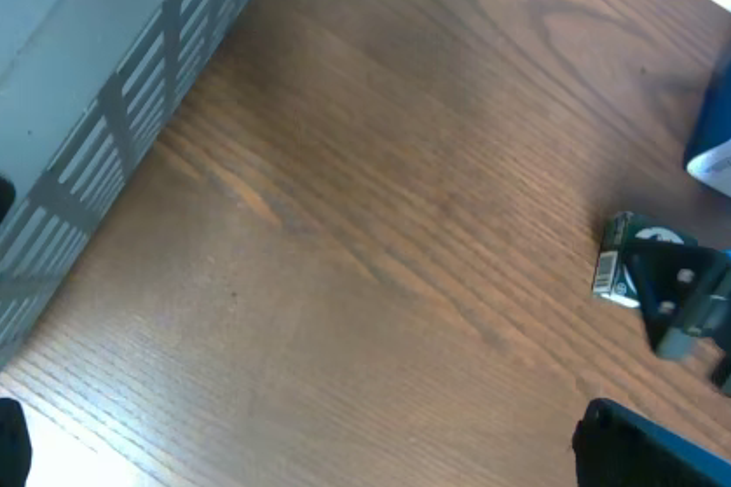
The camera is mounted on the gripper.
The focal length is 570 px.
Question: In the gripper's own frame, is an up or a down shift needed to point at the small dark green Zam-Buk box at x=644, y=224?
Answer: Down.

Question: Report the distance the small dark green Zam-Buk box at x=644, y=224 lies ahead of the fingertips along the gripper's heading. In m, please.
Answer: Approx. 0.299 metres.

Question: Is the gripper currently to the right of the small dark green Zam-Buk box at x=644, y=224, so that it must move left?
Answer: no

